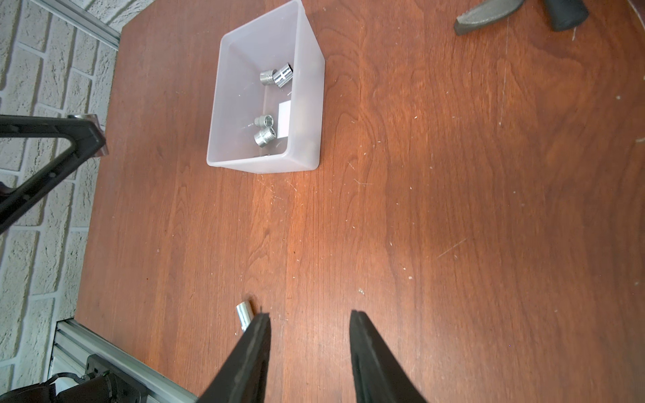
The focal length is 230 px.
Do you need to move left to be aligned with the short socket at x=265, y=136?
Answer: Yep.
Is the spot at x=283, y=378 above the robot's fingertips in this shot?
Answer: Nope.
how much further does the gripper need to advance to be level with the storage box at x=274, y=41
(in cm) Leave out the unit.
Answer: 24.6
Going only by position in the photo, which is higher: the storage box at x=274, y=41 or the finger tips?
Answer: The storage box at x=274, y=41.
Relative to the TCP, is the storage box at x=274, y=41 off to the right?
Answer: Nope.
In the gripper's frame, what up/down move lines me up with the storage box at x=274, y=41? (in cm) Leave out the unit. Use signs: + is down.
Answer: -12.3
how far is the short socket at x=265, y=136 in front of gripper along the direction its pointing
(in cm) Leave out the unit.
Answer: 22.7
